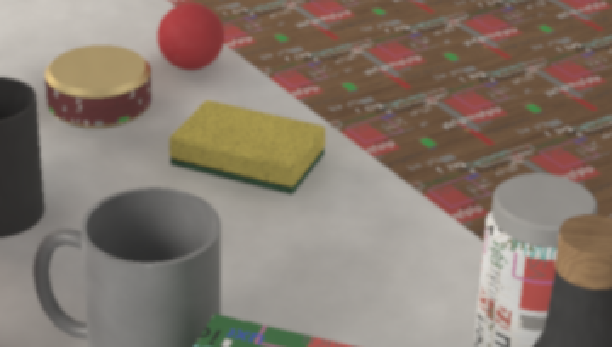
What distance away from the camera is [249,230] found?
1.02 meters

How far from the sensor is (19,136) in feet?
3.20

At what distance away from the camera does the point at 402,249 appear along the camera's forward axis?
1011 millimetres

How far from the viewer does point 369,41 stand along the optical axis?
2965 mm

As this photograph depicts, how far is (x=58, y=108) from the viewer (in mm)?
1136
